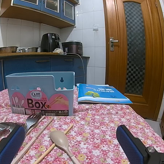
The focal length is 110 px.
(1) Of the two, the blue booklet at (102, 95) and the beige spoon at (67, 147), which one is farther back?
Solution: The blue booklet.
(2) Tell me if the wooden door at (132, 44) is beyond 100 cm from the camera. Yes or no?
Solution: Yes.
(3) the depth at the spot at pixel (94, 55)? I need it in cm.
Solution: 163 cm.
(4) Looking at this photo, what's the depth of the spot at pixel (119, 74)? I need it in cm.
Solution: 140 cm.
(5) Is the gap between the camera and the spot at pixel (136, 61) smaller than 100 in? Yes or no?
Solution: Yes.
